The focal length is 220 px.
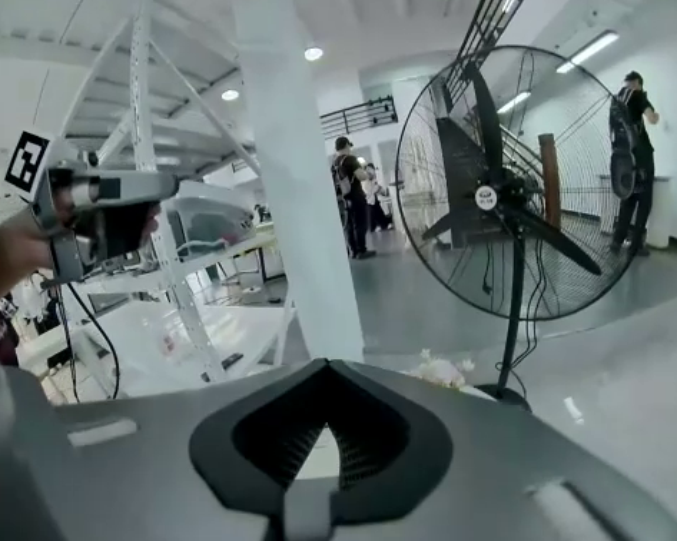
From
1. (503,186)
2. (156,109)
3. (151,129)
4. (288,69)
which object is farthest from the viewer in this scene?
(156,109)

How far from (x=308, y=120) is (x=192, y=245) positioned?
0.604 meters

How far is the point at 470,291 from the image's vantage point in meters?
0.730

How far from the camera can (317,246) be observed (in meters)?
0.824

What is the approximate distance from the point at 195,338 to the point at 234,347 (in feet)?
1.496

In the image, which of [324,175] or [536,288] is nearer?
[536,288]

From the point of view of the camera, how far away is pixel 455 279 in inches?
29.12

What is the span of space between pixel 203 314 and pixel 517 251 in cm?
171.5

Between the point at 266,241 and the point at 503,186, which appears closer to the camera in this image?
the point at 503,186

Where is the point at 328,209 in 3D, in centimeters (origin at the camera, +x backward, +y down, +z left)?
(-82.6, -23.9, 3.9)

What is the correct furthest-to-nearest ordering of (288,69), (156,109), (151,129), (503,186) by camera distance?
1. (156,109)
2. (288,69)
3. (503,186)
4. (151,129)

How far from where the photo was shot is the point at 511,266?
0.615m

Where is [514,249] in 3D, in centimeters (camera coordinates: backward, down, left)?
(-59.0, -6.0, -57.2)

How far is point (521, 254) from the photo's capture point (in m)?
0.578

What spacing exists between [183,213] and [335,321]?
71.1 cm

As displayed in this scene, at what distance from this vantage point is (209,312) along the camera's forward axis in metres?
1.345

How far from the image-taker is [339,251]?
2.965 ft

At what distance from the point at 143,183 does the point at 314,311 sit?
80.3 cm

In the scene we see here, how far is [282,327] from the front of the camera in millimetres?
985

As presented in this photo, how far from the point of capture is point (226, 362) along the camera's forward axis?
2.593 feet

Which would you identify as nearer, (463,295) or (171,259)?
(171,259)

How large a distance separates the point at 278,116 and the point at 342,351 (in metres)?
1.029

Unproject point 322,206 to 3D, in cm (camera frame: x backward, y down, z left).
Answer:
(-79.7, -24.2, 6.0)
